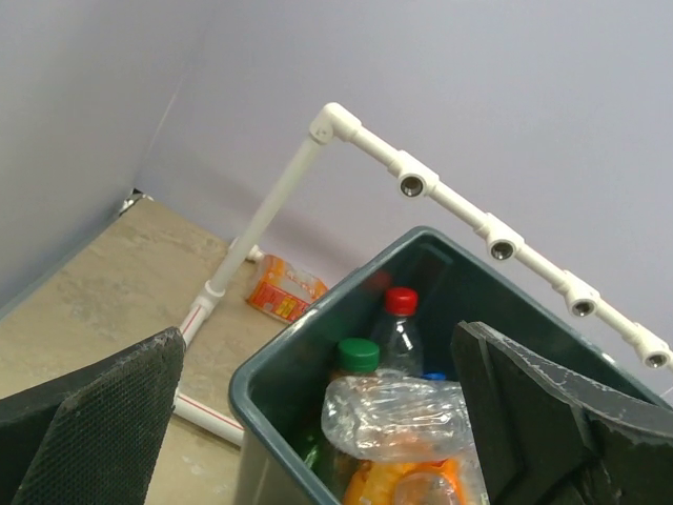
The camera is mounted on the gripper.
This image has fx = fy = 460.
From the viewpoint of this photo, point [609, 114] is 29 inches away.
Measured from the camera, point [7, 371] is 20 inches away.
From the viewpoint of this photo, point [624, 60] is 27 inches away.
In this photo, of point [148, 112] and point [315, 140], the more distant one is point [148, 112].
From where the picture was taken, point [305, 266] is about 37 inches away.
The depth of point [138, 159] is 32 inches.
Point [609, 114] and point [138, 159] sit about 31 inches from each other.
